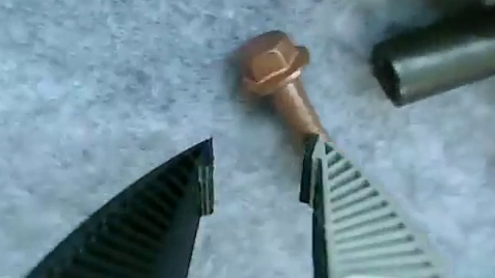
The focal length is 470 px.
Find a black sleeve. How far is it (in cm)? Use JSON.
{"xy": [452, 53], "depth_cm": 12.2}
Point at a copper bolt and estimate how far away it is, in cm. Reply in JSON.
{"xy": [275, 72], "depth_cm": 12.4}
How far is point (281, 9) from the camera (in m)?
0.12
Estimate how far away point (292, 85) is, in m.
0.13
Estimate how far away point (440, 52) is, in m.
0.12
